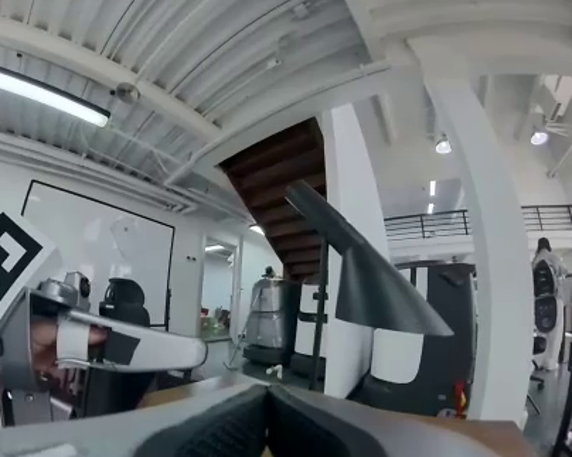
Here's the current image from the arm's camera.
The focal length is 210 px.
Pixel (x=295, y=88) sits 1.7 m from the camera.
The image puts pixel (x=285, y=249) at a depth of 3.2 m.
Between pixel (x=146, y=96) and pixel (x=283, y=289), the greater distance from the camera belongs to pixel (x=283, y=289).
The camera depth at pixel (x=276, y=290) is 2.4 m.
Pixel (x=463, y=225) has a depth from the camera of 5.3 m.
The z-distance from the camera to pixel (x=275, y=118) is 1.9 m.
